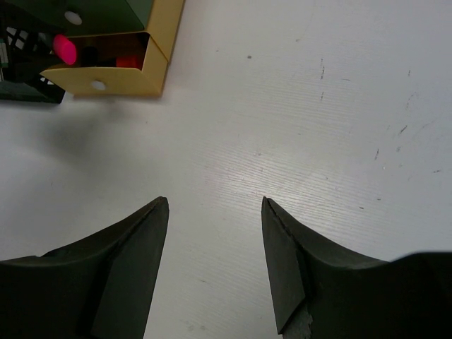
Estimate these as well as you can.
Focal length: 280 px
Is the drawer at 82,17 still farther away than 0.1 meters along the line the tool tip is pointing?
Yes
Estimate how far the drawer at 82,17 sits to the left or right of the gripper tips. In m, please.
Left 0.193 meters
